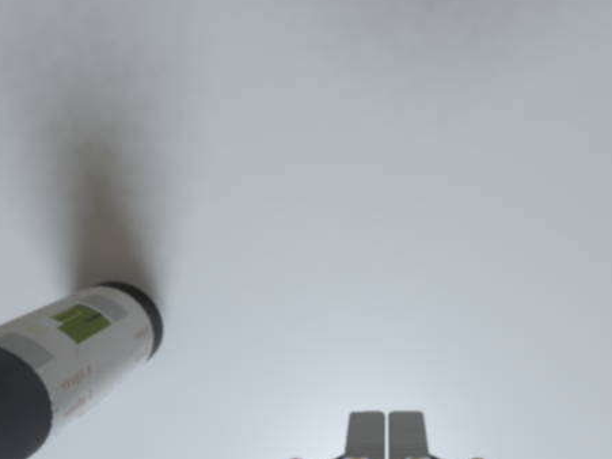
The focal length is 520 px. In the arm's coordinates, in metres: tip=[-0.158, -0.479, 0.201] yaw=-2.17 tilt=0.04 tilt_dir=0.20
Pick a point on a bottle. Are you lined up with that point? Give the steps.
Bottle: pixel (41, 376)
Going straight down, the gripper lands at: (393, 287)
Offset right in the image ≈ -0.152 m
Offset up in the image ≈ -0.012 m
Image right, in the arm's axes = (cos(yaw), sin(yaw)) = (cos(-2.17), sin(-2.17)) = (-0.564, -0.826)
Image up, in the arm's axes = (-sin(yaw), cos(yaw)) = (0.826, -0.564)
Move = offset right · image right + offset up · image up = -0.152 · (-0.564, -0.826) + (-0.012) · (0.826, -0.564) = (0.076, 0.132) m
New position = tip + move = (-0.158, -0.479) + (0.076, 0.132) = (-0.082, -0.347) m
Distance to move = √(0.076² + 0.132²) = 0.152 m
Lined up (within 0.02 m)? 0.152 ≥ 0.02, so no
